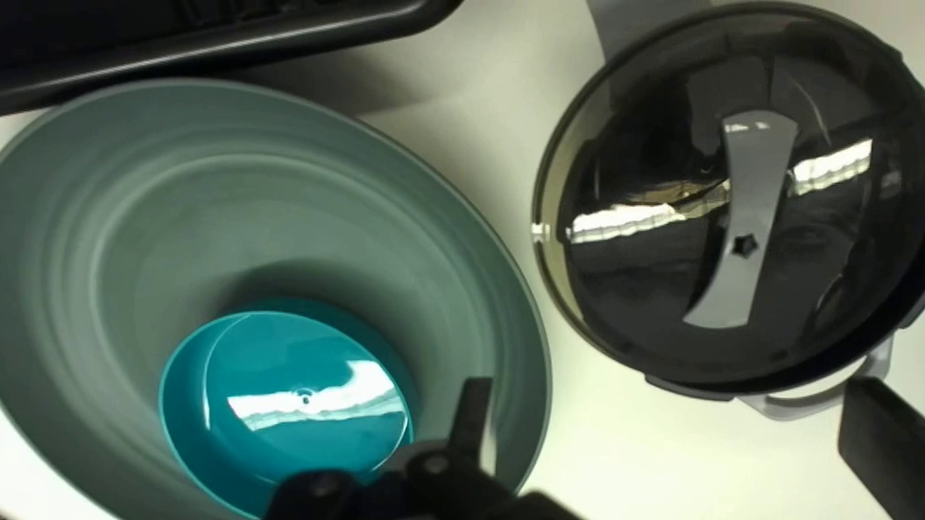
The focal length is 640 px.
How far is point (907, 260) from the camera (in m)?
0.19
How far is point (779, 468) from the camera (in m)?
0.34
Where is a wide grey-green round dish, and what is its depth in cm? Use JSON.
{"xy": [189, 198], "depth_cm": 27.2}
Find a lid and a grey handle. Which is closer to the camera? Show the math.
Lid: pixel (734, 200), depth ≈ 17.2 cm
Grey handle: pixel (780, 408), depth ≈ 23.1 cm
Comparison: 17.2 < 23.1
Closer to the camera: lid
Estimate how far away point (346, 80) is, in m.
0.25
